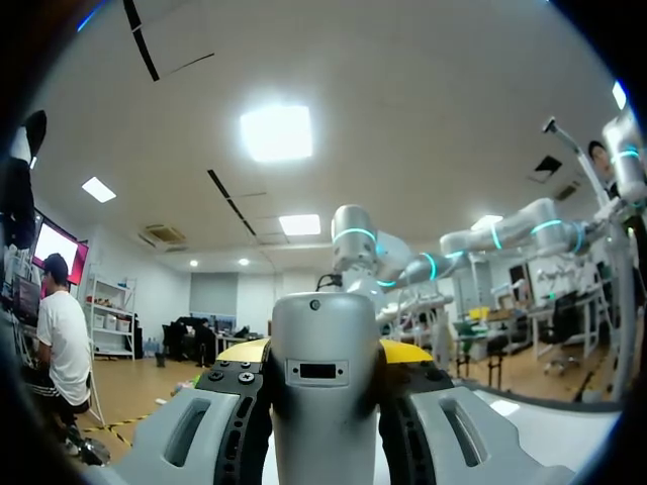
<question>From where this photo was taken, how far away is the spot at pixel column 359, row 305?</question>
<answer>About 3.4 inches from the camera.</answer>
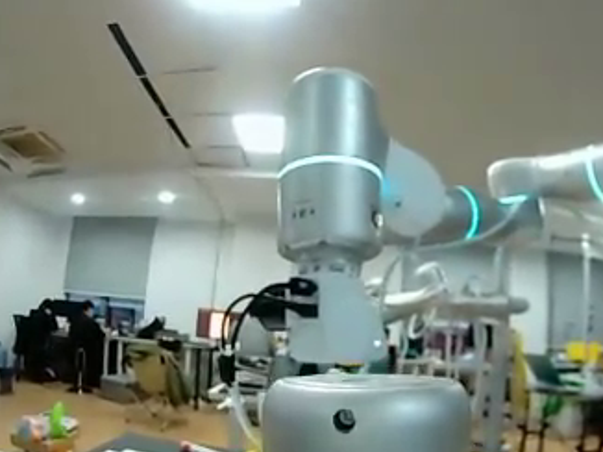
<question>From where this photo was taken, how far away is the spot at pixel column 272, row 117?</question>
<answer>About 122.8 inches from the camera.</answer>
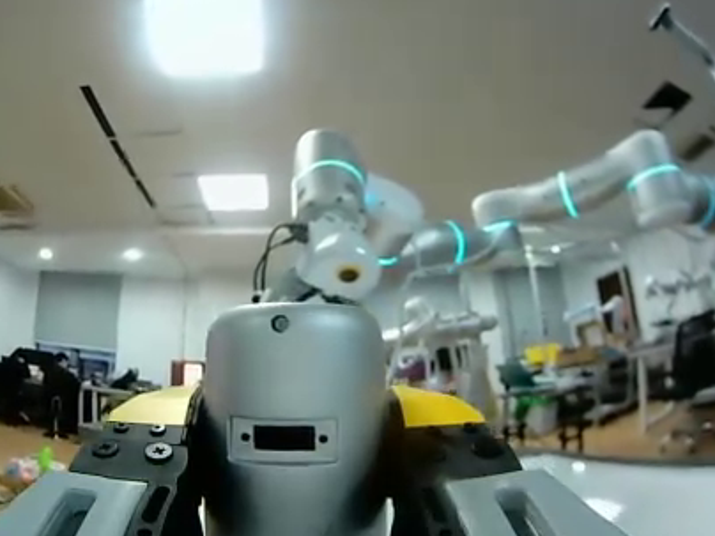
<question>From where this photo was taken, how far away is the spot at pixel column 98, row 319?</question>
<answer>About 170.3 inches from the camera.</answer>
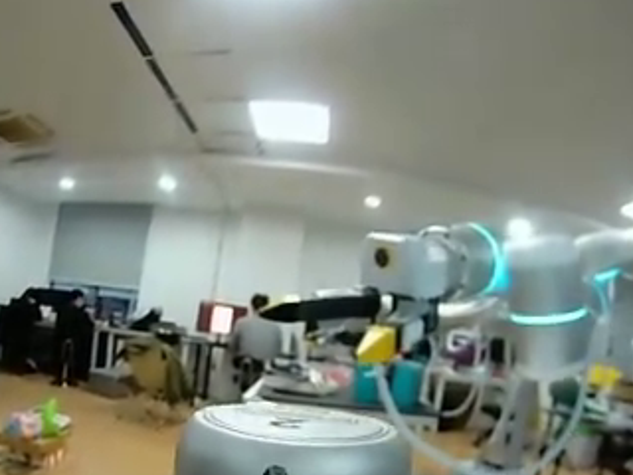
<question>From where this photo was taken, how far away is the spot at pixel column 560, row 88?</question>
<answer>About 88.2 inches from the camera.</answer>
